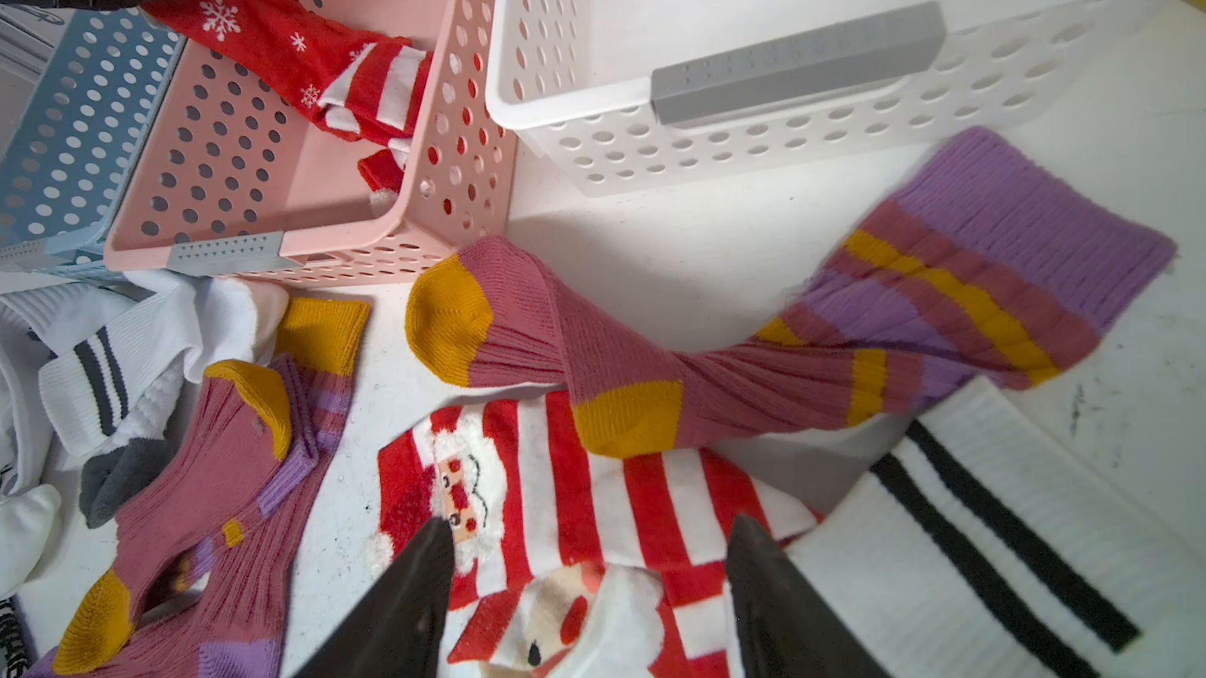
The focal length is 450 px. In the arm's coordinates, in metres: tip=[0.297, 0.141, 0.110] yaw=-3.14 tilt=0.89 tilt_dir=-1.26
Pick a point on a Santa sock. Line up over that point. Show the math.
Santa sock: pixel (568, 483)
Going straight down, the gripper lands at: (665, 511)
Error right in the picture ≈ -0.040 m
Error up in the picture ≈ 0.008 m
Picture right, in the arm's axes = (cos(yaw), sin(yaw)) = (cos(-3.14), sin(-3.14)) = (-1.000, -0.002)
Picture up, in the arm's axes = (-sin(yaw), cos(yaw)) = (0.002, -1.000)
Move = error right * picture right + error up * picture up = -0.040 * (-1.000, -0.002) + 0.008 * (0.002, -1.000) = (0.040, -0.008) m
Target = tip + move = (0.297, 0.141) + (0.040, -0.008) = (0.337, 0.133) m
Length of the move = sqrt(0.040^2 + (-0.008)^2) = 0.041 m
Lined up before the move (within 0.02 m)? 0.041 >= 0.02, so no
